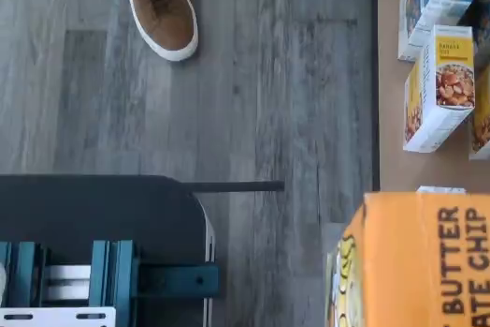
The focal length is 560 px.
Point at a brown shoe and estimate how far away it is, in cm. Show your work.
Position in the image: (161, 6)
Opposite edges: (136, 22), (188, 0)
Apparent span = sqrt((188 - 136)^2 + (22 - 0)^2) = 56 px
Actual span ≈ 11.1 cm
Depth = focal length * actual span / apparent span = 560 * 11.1 / 56 = 111.0 cm
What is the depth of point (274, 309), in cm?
101.1
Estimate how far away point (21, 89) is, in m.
1.101
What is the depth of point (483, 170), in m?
0.999
